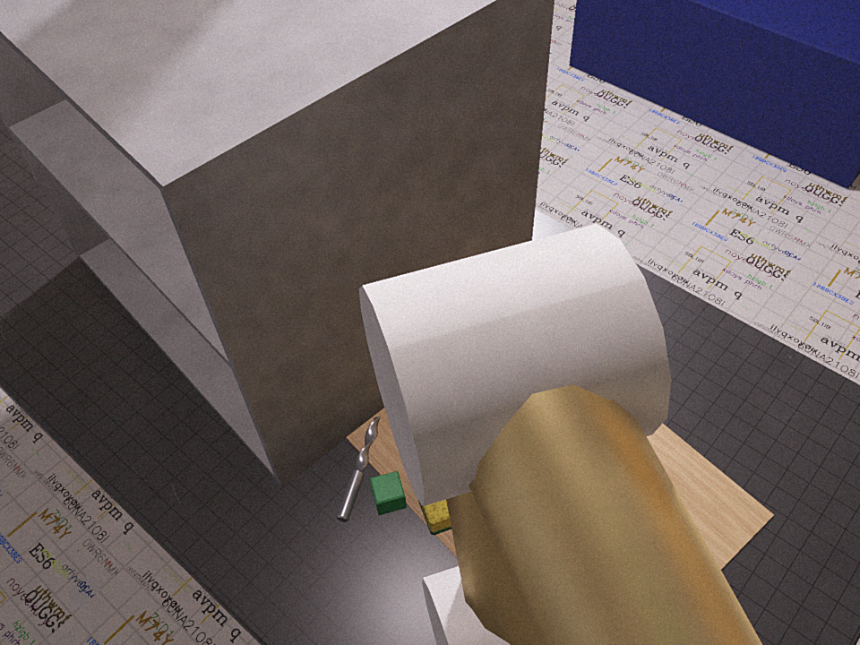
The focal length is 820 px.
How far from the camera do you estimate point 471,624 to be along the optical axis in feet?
1.402

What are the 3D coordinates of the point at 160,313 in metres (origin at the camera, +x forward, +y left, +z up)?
(0.859, 0.282, 0.009)

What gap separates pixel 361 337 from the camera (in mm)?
684

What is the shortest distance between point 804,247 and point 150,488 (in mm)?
1459

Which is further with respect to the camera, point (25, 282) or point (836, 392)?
point (25, 282)

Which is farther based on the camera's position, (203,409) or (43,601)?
(43,601)

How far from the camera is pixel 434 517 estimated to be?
0.689m

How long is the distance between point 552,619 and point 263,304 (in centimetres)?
33.3

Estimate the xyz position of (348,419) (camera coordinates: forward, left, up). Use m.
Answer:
(0.753, 0.075, -0.089)

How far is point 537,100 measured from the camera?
2.157 feet

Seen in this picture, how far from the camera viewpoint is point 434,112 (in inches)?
22.65

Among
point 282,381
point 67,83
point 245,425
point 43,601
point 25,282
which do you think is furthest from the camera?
point 43,601

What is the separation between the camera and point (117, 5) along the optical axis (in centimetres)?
56.4

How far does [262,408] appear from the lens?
0.643 metres

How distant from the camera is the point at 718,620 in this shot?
0.293 metres

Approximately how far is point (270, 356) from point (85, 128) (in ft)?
1.082

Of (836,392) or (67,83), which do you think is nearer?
(67,83)

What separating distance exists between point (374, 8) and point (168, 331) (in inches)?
17.12

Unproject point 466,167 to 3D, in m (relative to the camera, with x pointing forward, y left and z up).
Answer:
(0.644, -0.029, 0.121)

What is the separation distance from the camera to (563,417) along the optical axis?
12.65 inches

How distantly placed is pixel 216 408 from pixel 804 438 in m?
0.550

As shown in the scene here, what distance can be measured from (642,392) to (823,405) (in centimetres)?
52.4

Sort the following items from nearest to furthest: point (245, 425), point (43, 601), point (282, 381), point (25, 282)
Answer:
1. point (282, 381)
2. point (245, 425)
3. point (25, 282)
4. point (43, 601)
